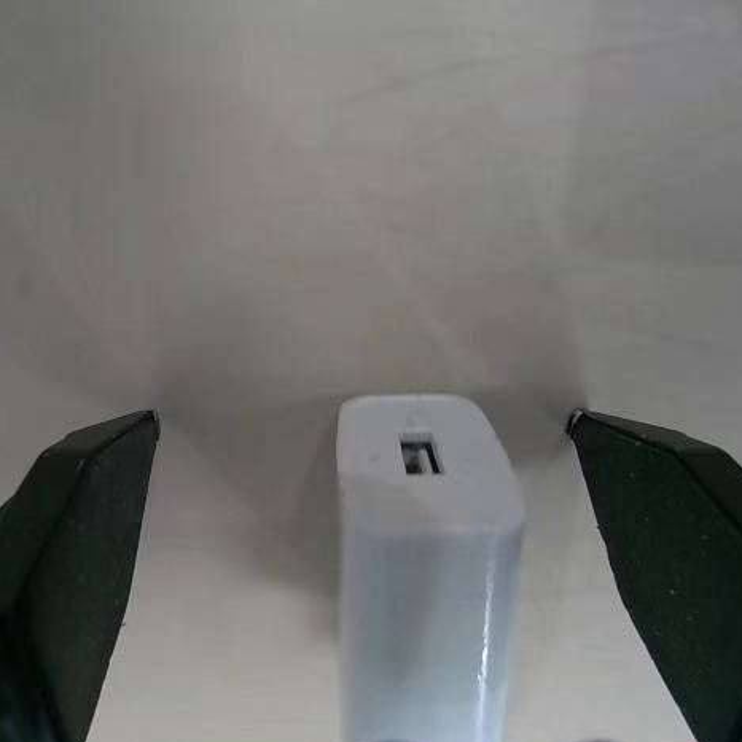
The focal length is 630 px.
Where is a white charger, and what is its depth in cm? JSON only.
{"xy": [433, 513], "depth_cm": 7.9}
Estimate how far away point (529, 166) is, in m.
0.084
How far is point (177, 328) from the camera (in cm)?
9.5
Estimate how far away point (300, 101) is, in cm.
8.1
